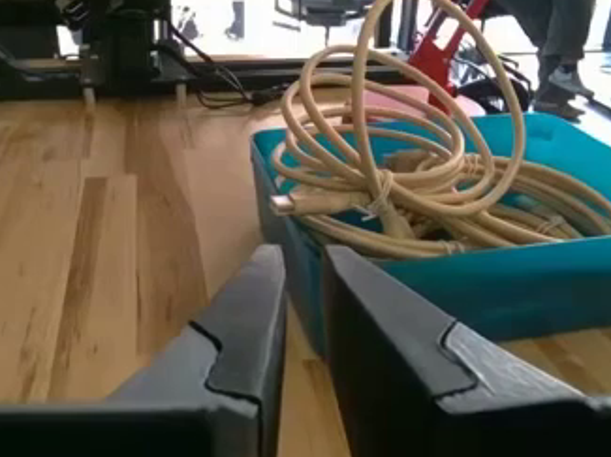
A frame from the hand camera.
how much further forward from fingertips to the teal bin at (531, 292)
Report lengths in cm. That'd be 19cm.
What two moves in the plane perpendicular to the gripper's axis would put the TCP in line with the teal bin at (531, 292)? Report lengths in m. It's 0.14m right and 0.13m down in the gripper's frame.
